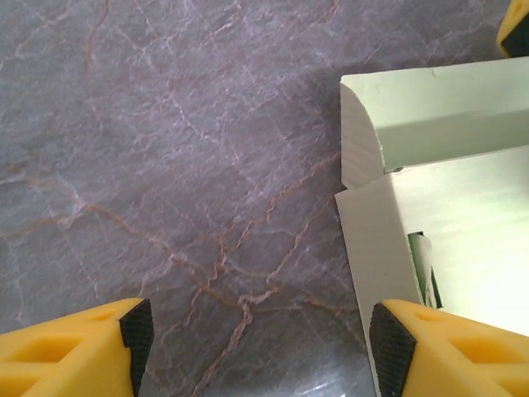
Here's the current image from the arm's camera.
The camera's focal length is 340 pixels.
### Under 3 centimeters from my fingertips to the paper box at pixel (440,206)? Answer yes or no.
no

